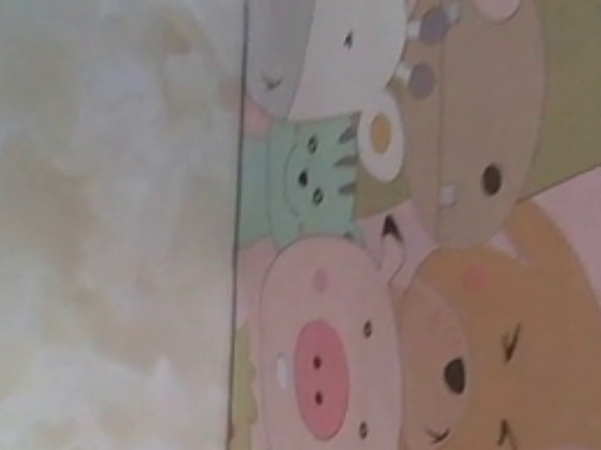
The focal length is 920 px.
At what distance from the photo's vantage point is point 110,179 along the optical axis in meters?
0.233

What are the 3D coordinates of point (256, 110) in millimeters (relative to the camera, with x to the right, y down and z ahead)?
(-11, -30, 245)

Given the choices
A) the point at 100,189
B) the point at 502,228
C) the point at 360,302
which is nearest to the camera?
the point at 502,228

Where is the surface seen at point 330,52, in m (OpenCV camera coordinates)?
(0.008, -0.041, 0.224)

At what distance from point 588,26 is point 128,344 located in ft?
0.445

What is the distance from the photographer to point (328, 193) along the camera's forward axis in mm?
221

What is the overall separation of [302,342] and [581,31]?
10.2cm

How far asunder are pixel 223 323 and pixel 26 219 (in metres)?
0.059

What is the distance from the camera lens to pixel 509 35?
0.586 feet

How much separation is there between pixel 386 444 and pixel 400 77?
81 mm

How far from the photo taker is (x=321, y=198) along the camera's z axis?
0.223m

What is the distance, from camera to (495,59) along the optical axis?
18.1 cm

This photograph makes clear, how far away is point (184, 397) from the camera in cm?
24.2

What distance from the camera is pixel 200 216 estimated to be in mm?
247

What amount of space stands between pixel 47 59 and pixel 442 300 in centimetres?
11.0

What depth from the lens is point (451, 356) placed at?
0.183 m

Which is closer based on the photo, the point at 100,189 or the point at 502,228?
the point at 502,228

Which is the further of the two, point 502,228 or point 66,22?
point 66,22

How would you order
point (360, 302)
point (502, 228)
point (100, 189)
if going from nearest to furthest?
point (502, 228), point (360, 302), point (100, 189)

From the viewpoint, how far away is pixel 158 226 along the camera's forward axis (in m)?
0.240

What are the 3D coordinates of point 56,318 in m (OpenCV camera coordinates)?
(-0.058, 0.023, 0.223)

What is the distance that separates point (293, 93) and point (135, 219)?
5.1 centimetres

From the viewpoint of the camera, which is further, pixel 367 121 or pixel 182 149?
pixel 182 149
